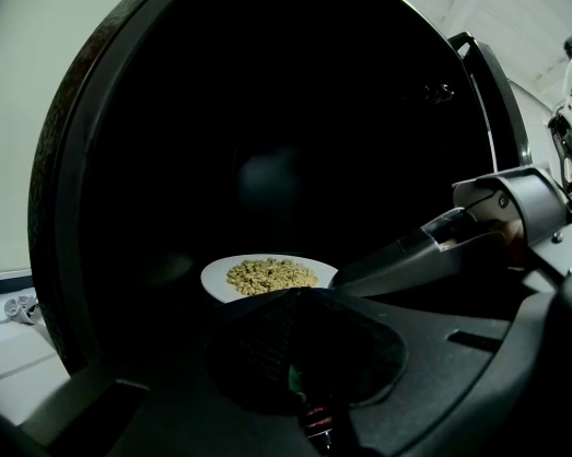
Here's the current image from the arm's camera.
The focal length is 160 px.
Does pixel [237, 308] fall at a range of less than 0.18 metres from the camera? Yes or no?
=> Yes.
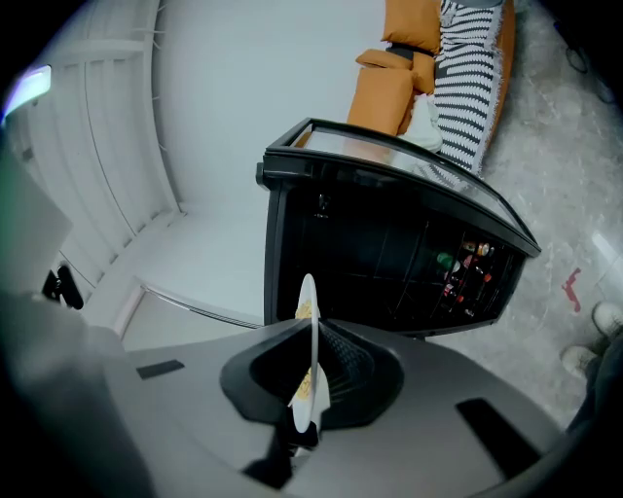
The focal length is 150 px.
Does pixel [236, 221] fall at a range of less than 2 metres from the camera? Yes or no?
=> Yes.
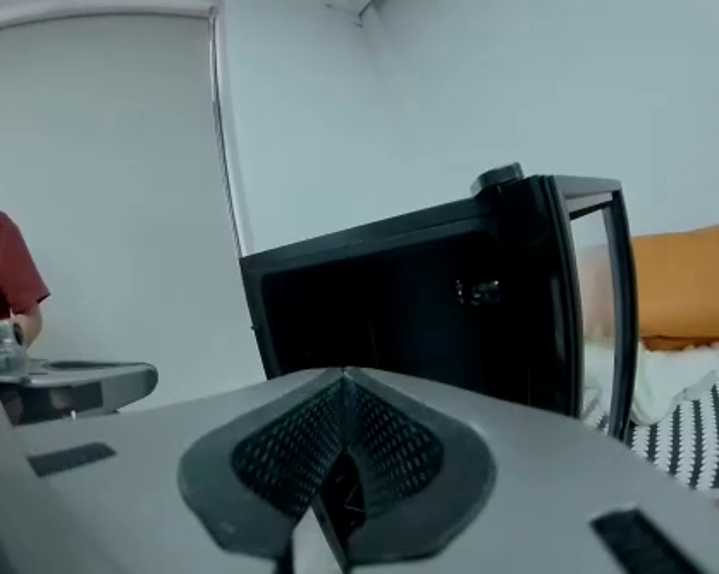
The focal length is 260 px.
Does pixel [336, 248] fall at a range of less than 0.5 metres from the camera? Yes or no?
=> Yes.
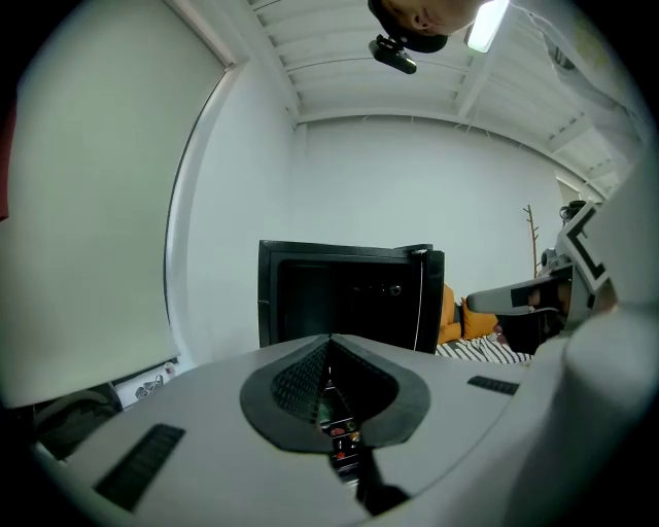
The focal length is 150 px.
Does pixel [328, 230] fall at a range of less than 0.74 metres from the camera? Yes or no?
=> No.
